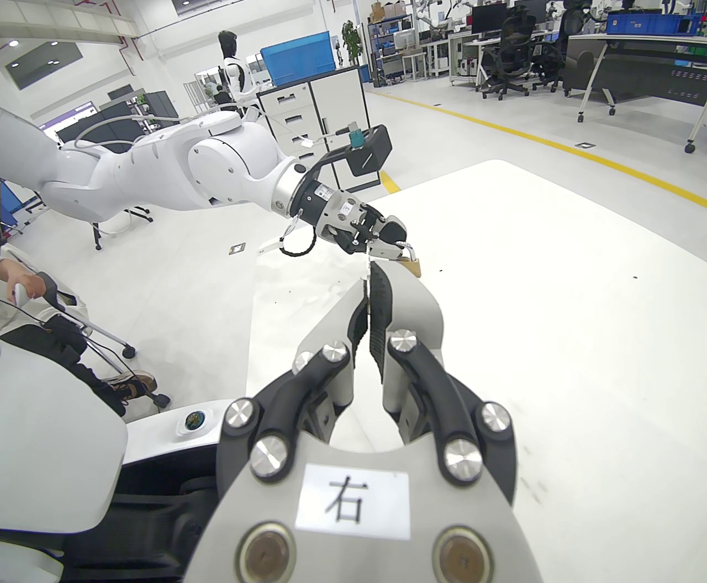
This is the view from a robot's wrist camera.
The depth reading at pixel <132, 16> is 4.6 metres.
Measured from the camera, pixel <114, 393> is 1.1 metres away.
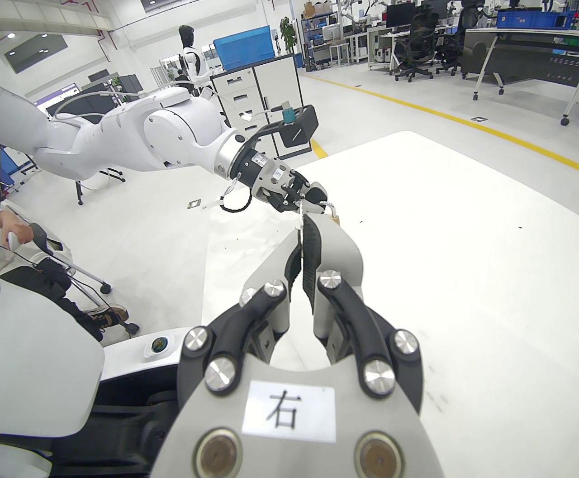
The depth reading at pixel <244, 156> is 0.3 metres.
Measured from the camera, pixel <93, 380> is 0.3 metres away.
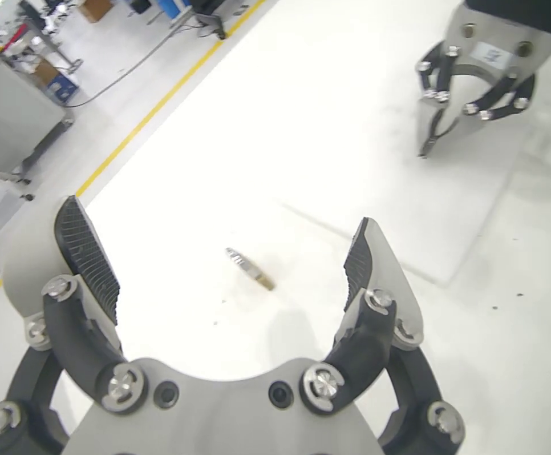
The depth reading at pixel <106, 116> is 2.3 metres.
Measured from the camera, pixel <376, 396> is 0.2 metres away.
